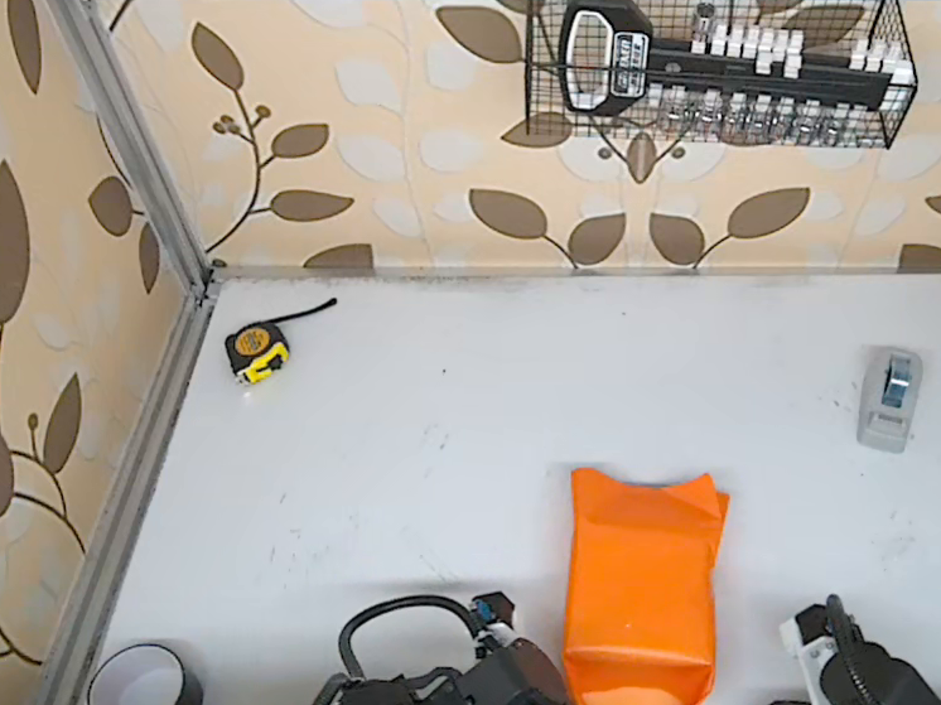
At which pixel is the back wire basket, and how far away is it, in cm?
(635, 35), 83.3 cm
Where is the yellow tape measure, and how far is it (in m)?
(254, 351), 1.104 m
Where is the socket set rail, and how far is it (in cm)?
(612, 64), 86.2 cm
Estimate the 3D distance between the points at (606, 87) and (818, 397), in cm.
45.1
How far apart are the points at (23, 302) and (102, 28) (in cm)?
31.5
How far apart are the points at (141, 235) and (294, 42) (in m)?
0.33
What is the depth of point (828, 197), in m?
1.17
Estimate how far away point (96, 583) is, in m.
1.01
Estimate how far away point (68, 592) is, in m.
1.00
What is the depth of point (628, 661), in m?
0.85
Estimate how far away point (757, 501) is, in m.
1.01
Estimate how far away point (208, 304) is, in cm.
121.9
